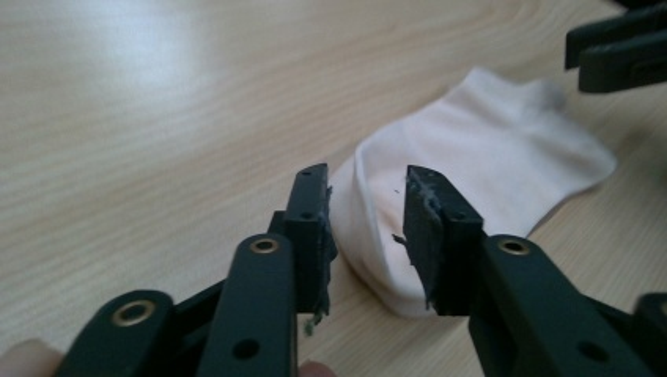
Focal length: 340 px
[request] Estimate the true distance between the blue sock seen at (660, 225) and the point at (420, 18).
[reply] I don't see the blue sock anywhere in the frame.
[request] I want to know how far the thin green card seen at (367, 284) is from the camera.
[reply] No thin green card in view, so I can't say.
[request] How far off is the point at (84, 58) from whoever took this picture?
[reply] 173 millimeters
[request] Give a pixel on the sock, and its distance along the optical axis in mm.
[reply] (488, 157), 195 millimeters
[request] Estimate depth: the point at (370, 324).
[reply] 128 millimeters
